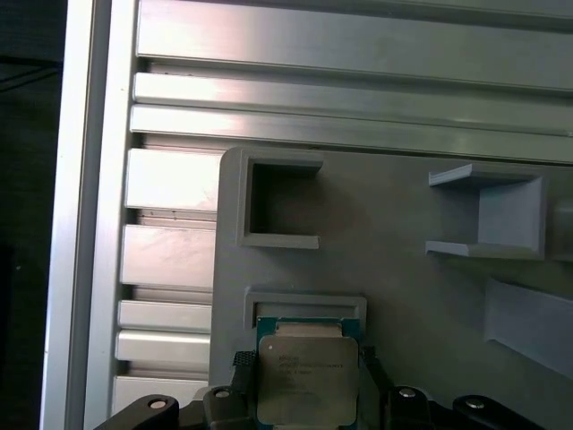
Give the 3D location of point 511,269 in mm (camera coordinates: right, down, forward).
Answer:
(119, 27, 185)

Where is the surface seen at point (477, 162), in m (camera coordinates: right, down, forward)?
(0.104, -0.030, 0.190)

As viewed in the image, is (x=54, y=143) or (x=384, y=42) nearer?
(x=384, y=42)

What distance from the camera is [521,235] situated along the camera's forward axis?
0.153 m

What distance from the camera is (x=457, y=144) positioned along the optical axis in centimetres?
19.0

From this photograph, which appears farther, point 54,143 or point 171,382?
point 54,143

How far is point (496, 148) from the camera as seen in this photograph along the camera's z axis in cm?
19.1

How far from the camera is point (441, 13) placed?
192 millimetres

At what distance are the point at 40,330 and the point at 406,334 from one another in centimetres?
115.8

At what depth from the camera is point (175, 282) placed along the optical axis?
0.614 feet

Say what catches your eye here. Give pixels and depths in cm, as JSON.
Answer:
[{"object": "grey fixture tray", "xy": [403, 296], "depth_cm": 18.3}]

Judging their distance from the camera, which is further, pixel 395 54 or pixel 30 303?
pixel 30 303

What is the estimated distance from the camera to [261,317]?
0.159 metres

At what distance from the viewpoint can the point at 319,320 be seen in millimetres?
164

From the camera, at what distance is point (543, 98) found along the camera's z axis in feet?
0.633

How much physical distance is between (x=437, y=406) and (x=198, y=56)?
0.615 ft

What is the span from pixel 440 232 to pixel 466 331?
0.054 m

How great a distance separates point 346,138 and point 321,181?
0.093 ft
